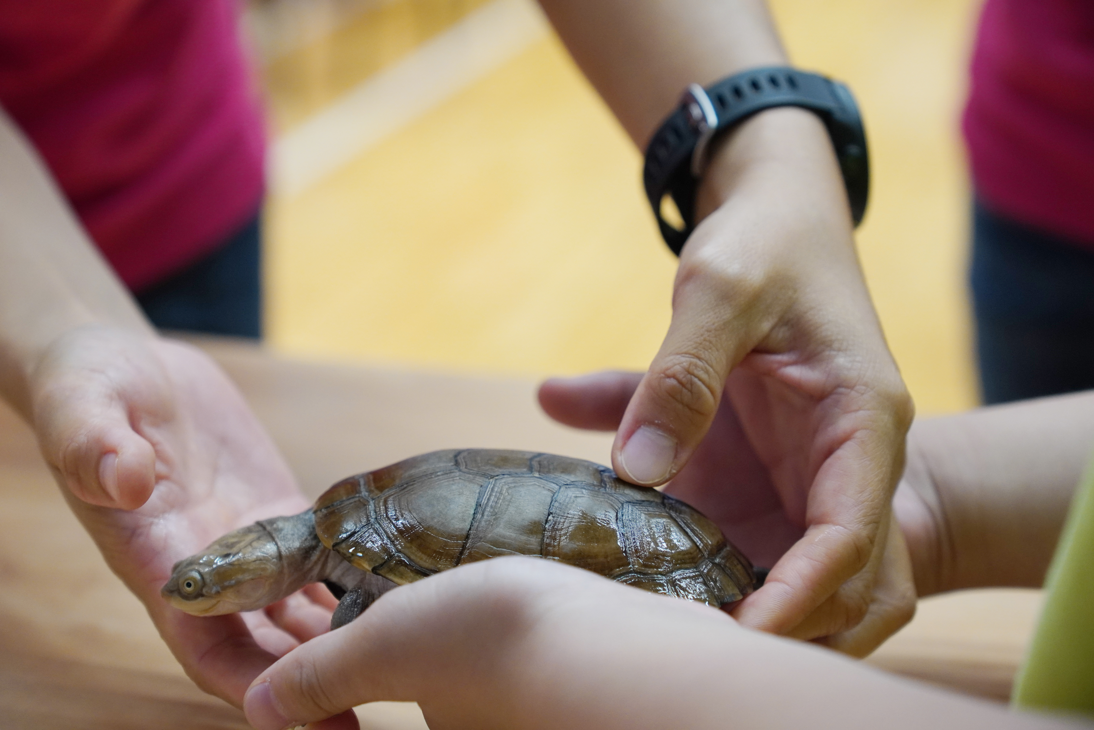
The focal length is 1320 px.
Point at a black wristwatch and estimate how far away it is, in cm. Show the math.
Position in the image: (732, 109)
Edge pixels: (647, 162), (857, 107)
Apparent span = √((857 - 647)² + (162 - 107)²) = 217 px
True span ≈ 6.5 cm
Depth = focal length × true span / apparent span = 1320 × 6.5 / 217 = 39.5 cm
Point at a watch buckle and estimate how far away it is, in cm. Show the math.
Position in the image: (699, 124)
Edge pixels: (696, 83), (701, 175)
Apparent span = √((701 - 696)² + (175 - 83)²) = 92 px
True span ≈ 2.7 cm
Depth = focal length × true span / apparent span = 1320 × 2.7 / 92 = 38.7 cm
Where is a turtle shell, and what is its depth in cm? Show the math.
Position in the image: (525, 521)
Edge pixels: (318, 501), (748, 560)
Apparent span = √((748 - 318)² + (560 - 501)²) = 434 px
True span ≈ 11.3 cm
Depth = focal length × true span / apparent span = 1320 × 11.3 / 434 = 34.4 cm
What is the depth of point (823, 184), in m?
0.378
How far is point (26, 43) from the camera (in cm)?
45.9
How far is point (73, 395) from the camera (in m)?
0.355
